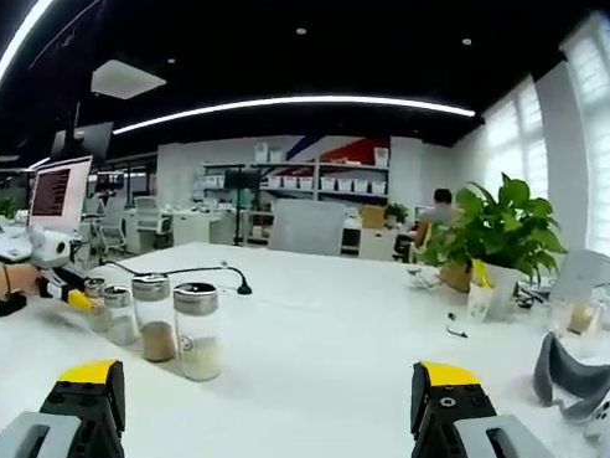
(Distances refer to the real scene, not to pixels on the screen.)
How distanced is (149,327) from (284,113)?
17.224ft

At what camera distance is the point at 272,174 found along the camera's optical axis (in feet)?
18.179

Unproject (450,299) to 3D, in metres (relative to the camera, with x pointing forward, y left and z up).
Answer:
(0.665, -0.436, -0.196)

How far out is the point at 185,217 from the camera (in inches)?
137.41

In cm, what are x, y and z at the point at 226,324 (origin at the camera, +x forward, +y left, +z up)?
(45.1, 14.5, -17.9)

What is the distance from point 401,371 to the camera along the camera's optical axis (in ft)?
1.092

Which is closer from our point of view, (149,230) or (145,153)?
(149,230)

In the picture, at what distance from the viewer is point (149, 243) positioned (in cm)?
357.5

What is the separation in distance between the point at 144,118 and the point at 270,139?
2718 millimetres

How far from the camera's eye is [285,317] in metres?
0.509

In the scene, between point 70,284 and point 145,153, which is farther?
point 145,153

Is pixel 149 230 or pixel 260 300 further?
pixel 149 230

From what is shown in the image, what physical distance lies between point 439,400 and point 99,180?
5444 millimetres

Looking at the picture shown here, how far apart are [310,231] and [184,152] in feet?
17.228

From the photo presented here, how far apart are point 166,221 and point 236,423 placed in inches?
152.43

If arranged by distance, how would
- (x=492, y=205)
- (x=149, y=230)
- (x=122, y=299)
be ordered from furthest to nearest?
(x=149, y=230), (x=492, y=205), (x=122, y=299)

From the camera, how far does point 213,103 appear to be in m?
3.758

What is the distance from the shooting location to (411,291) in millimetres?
743

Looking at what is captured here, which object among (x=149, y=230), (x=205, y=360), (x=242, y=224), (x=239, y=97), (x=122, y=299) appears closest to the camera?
(x=205, y=360)

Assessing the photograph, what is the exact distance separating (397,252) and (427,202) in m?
2.454

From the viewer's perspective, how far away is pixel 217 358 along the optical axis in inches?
11.47

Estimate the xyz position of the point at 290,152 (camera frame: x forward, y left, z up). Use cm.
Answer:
(545.6, 27.8, 165.5)

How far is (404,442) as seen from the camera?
19.3 centimetres
